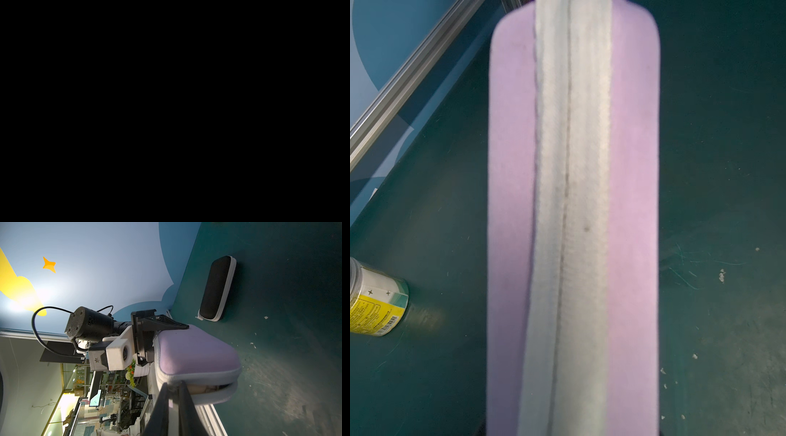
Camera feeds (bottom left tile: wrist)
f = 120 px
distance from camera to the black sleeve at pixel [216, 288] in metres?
around 0.340 m

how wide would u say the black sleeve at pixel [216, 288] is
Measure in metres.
around 0.075 m

